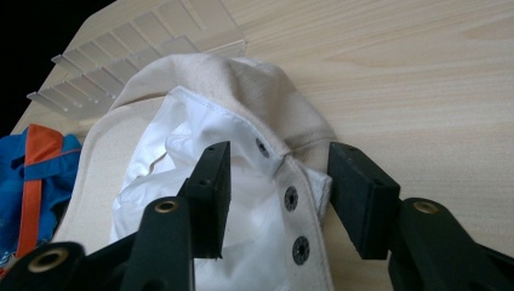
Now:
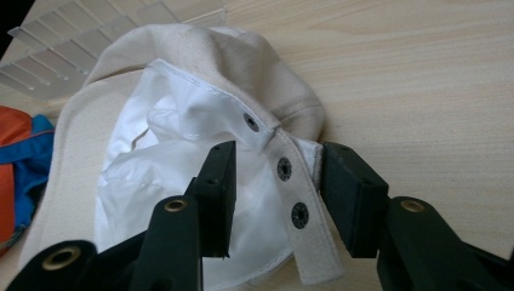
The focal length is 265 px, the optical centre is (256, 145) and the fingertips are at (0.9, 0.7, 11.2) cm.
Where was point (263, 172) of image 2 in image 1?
[271, 200]
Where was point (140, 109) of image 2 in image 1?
[159, 134]
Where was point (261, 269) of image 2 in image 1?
out of view
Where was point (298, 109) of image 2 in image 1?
[314, 140]
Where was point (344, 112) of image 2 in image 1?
[359, 145]
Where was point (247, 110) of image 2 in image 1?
[259, 136]
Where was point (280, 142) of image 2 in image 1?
[289, 170]
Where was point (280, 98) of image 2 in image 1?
[295, 127]
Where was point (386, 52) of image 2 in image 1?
[402, 86]
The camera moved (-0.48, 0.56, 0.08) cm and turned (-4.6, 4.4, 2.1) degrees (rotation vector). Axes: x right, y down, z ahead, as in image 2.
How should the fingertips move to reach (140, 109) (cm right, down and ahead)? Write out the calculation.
Same point in image 1: (159, 134)
Lens distortion: small
Without the rotation = (159, 134) rotated by (4.6, -4.4, -2.1) degrees = (134, 116)
Parallax in y = 116 − 109 = 7 px, too small to triangulate
Estimated depth ≈ 22.2 cm
Right of the camera = (x − centre x) × depth / focal length = (140 − 256) × 22.2 / 265 = -9.7 cm
Down from the camera = (y − centre y) × depth / focal length = (109 − 145) × 22.2 / 265 = -3.0 cm
Offset = (right, down, depth) − fingertips = (-9.7, -3.0, 22.2) − (0.9, 0.7, 11.2) = (-10.6, -3.7, 11.0) cm
Between the fingers? no
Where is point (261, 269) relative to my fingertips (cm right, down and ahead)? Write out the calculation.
Same point in image 1: out of view, so can't triangulate
Estimated depth ≈ 11.4 cm
Right of the camera = (x − centre x) × depth / focal length = (261 − 256) × 11.4 / 265 = 0.2 cm
Down from the camera = (y − centre y) × depth / focal length = (269 − 145) × 11.4 / 265 = 5.3 cm
Offset = (right, down, depth) − fingertips = (0.2, 5.3, 11.4) − (0.9, 0.7, 11.2) = (-0.7, 4.6, 0.2) cm
Between the fingers? no
